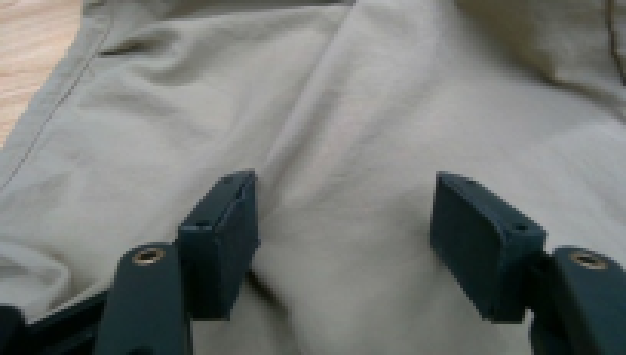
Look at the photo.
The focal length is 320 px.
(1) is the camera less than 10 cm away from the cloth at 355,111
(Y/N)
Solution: N
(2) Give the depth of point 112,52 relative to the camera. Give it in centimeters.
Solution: 15.6 cm
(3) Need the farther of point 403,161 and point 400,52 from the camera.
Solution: point 400,52
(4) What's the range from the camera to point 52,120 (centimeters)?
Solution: 13.7 cm
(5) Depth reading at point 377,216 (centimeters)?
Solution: 11.2 cm
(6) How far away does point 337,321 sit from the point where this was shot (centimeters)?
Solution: 10.4 cm
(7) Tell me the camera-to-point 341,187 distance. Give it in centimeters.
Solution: 12.0 cm
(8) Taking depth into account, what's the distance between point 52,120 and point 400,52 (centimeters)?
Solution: 15.6 cm
